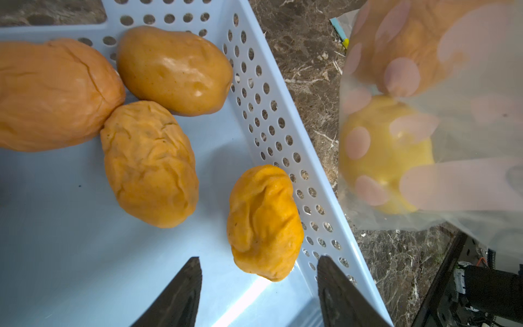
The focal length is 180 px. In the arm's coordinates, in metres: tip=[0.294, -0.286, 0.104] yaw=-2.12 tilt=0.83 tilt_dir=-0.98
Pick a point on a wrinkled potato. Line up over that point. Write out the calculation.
Wrinkled potato: at (264, 223)
Going straight down, the gripper lands at: (228, 248)
Offset right in the image ≈ 0.018 m
Offset up in the image ≈ 0.019 m
Image right, in the arm's axes = (cos(yaw), sin(yaw)) = (cos(-2.12), sin(-2.12)) = (-0.522, -0.853)
Image up, in the arm's axes = (-sin(yaw), cos(yaw)) = (0.853, -0.522)
Move = offset right × image right + offset up × image up = 0.018 × (-0.522, -0.853) + 0.019 × (0.853, -0.522) = (0.007, -0.025) m
New position = tip + move = (0.294, -0.286) + (0.007, -0.025) = (0.301, -0.311) m
Distance to move = √(0.007² + (-0.025)²) = 0.026 m
Already lined up (within 0.02 m)? 0.026 ≥ 0.02, so no
